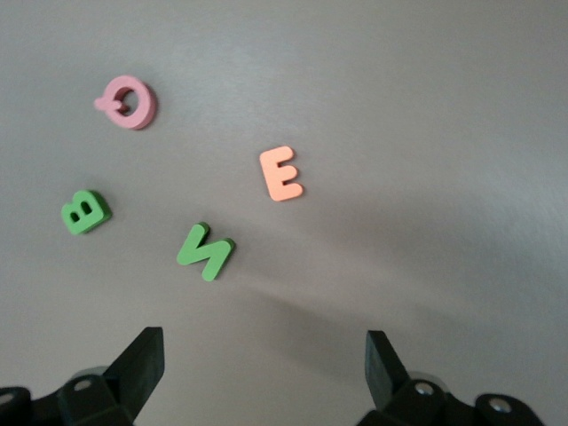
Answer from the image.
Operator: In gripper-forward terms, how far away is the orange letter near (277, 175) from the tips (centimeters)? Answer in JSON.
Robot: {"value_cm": 5.6}
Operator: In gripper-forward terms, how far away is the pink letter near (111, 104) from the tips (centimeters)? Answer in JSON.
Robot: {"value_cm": 6.9}
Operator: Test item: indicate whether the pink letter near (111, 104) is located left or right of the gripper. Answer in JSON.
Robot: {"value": "left"}
